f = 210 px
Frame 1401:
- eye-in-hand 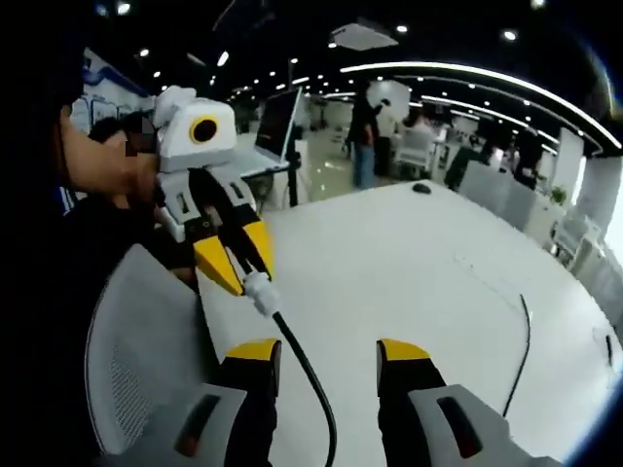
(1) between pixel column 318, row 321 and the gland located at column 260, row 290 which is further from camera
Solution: Pixel column 318, row 321 is deeper.
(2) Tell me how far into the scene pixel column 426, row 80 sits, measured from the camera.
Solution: Roughly 348.7cm from the viewpoint.
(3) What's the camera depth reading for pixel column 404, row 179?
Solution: About 328.0cm.
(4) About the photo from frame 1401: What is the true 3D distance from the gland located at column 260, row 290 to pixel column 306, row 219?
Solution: They're about 48.8cm apart.
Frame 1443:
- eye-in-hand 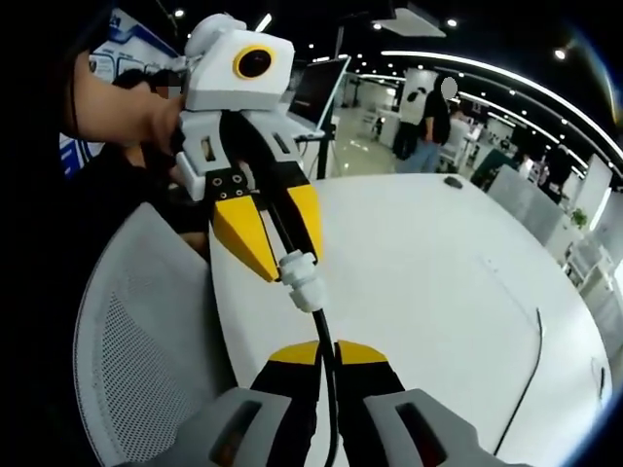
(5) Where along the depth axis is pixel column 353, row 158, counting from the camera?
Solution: The depth is 311.3cm.
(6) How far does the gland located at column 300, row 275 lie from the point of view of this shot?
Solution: 10.3cm or so.
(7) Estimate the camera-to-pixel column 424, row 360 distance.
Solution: About 24.1cm from the camera.
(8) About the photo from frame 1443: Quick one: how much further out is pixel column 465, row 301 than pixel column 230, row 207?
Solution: Estimated 22.6cm.
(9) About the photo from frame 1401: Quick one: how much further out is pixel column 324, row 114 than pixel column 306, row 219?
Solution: Looks like 426.1cm.
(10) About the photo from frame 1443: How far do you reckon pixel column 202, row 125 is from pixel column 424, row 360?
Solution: ~37.1cm
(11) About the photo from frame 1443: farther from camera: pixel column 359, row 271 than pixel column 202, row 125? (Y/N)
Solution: Y
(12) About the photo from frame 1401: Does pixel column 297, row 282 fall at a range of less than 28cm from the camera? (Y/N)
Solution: N
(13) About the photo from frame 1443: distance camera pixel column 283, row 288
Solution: Close to 32.2cm.
